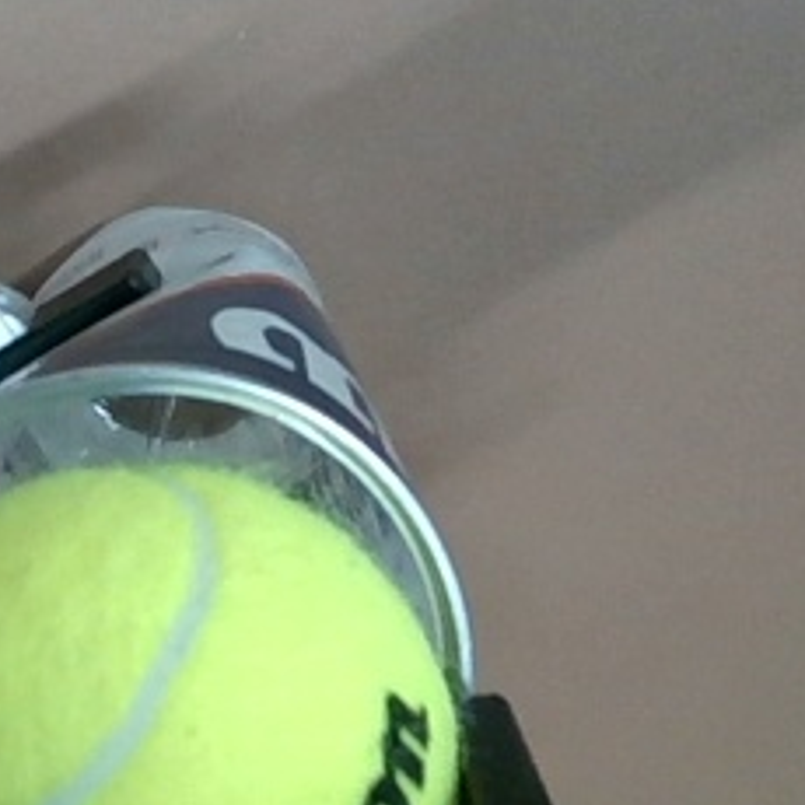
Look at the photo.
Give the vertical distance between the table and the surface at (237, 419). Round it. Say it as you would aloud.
Seven inches
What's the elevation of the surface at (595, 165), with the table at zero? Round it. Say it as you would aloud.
Zero inches
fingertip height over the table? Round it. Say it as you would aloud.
Eight inches
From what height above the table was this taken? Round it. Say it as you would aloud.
Thirteen inches
